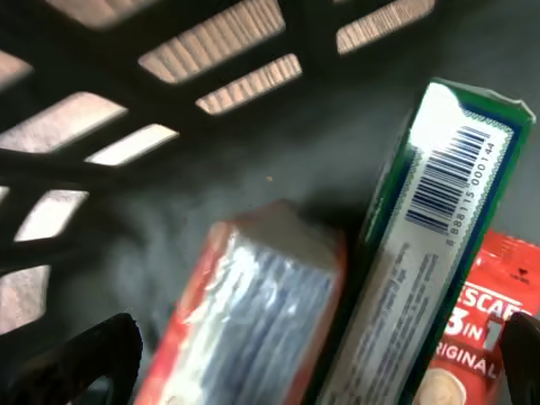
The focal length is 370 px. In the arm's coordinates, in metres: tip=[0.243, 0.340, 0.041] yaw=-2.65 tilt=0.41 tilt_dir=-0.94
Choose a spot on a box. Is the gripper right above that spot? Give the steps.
Box: at (389, 304)
Going straight down, the gripper lands at: (319, 332)
Error right in the image ≈ 0.017 m
Error up in the image ≈ 0.013 m
Image right, in the arm's axes = (cos(yaw), sin(yaw)) = (cos(-2.65), sin(-2.65)) = (-0.882, -0.472)
Image up, in the arm's axes = (-sin(yaw), cos(yaw)) = (0.472, -0.882)
Move = error right · image right + error up · image up = 0.017 · (-0.882, -0.472) + 0.013 · (0.472, -0.882) = (-0.009, -0.019) m
Target = tip + move = (0.243, 0.340) + (-0.009, -0.019) = (0.234, 0.321) m
Distance to move = √((-0.009)² + (-0.019)²) = 0.021 m
Lined up (within 0.02 m)? 0.021 ≥ 0.02, so no
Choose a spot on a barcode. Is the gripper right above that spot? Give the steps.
Barcode: at (447, 179)
Going straight down, the gripper lands at: (319, 332)
Error right in the image ≈ 0.028 m
Error up in the image ≈ 0.040 m
Image right, in the arm's axes = (cos(yaw), sin(yaw)) = (cos(-2.65), sin(-2.65)) = (-0.882, -0.472)
Image up, in the arm's axes = (-sin(yaw), cos(yaw)) = (0.472, -0.882)
Move = error right · image right + error up · image up = 0.028 · (-0.882, -0.472) + 0.040 · (0.472, -0.882) = (-0.006, -0.048) m
Target = tip + move = (0.243, 0.340) + (-0.006, -0.048) = (0.237, 0.292) m
Distance to move = √((-0.006)² + (-0.048)²) = 0.048 m
Lined up (within 0.02 m)? 0.048 ≥ 0.02, so no
